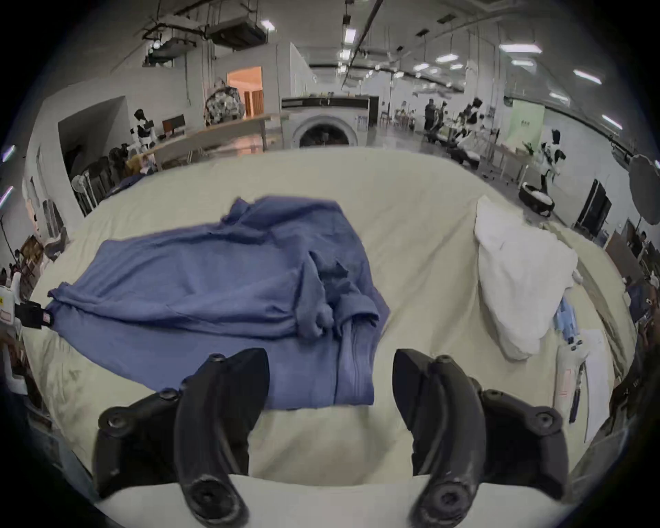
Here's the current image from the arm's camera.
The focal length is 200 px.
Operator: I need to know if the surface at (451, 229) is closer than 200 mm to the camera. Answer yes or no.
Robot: no
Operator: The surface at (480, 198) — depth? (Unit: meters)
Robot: 0.432 m from the camera.
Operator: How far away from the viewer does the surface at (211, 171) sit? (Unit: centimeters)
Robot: 58.1 cm.
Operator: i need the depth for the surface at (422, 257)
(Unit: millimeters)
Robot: 257 mm or so.
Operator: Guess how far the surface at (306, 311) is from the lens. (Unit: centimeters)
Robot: Depth: 17.2 cm.
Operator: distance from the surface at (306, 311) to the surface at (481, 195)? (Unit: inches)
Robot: 23.9 in or so.
